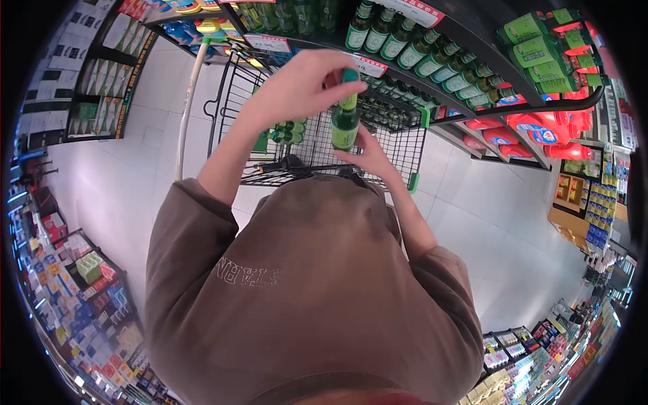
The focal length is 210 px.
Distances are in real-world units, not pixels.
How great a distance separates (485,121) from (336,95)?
95.0cm

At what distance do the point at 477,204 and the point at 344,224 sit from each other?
1.59 meters

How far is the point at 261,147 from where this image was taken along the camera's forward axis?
84.0 centimetres

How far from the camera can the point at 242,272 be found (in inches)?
8.76

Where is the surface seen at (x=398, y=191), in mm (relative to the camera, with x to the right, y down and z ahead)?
(152, -19, 419)

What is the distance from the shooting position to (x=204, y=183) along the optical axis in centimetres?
26.9

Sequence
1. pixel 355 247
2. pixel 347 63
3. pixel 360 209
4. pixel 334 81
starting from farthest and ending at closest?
pixel 360 209 > pixel 355 247 > pixel 334 81 > pixel 347 63

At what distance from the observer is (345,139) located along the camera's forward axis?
0.37 metres

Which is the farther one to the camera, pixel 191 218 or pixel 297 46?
pixel 297 46

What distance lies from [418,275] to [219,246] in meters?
0.33

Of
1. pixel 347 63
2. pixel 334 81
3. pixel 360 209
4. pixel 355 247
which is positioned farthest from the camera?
pixel 360 209

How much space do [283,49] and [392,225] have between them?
592 millimetres

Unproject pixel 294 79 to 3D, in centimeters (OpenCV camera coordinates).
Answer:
(-3.3, -12.4, 18.7)

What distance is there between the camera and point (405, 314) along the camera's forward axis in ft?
0.71

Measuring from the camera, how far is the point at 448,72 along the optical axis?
0.40 m

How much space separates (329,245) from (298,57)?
25.1 centimetres

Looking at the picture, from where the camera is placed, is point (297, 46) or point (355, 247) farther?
point (297, 46)

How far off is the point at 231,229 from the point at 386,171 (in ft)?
1.04

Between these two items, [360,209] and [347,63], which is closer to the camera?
[347,63]

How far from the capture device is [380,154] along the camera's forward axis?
41.7 centimetres

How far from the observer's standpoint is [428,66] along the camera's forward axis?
0.41 meters

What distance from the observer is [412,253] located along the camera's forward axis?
401 mm

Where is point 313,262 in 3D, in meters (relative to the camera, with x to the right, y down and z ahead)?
(-0.016, 0.081, 0.262)
